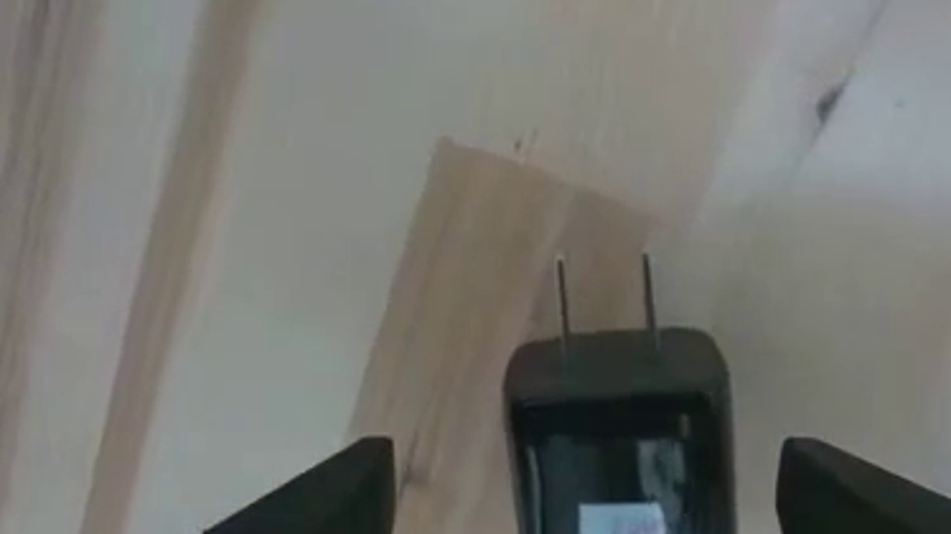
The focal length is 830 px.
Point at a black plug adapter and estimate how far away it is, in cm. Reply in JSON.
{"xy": [621, 479], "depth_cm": 11.1}
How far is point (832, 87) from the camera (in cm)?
12.8
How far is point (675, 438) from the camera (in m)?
0.109
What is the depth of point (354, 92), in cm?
13.5
